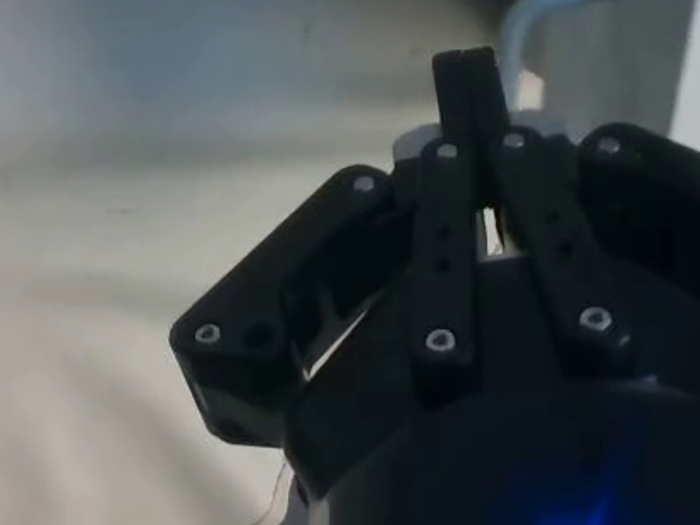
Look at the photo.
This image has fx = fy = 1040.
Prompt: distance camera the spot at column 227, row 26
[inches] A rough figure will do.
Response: 19 inches

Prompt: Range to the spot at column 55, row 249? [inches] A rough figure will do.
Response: 19 inches

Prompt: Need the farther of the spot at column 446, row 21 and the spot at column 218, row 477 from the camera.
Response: The spot at column 218, row 477

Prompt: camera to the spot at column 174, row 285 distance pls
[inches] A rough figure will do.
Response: 22 inches

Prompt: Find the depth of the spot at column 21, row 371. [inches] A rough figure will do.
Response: 21 inches

